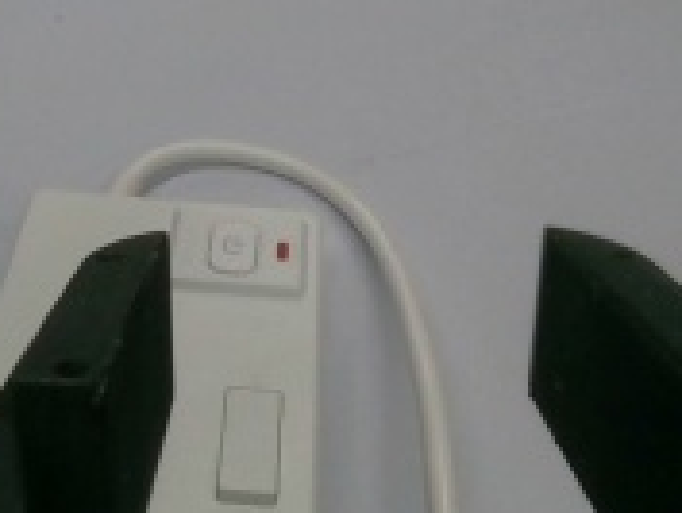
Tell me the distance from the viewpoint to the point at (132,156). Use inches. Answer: About 11.2 in.
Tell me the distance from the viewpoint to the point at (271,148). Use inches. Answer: About 11.6 in.
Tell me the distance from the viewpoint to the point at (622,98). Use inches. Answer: About 13.4 in.
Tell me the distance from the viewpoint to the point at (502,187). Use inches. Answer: About 11.7 in.
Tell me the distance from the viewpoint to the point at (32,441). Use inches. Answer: About 2.8 in.
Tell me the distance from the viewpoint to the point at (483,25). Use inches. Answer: About 14.2 in.
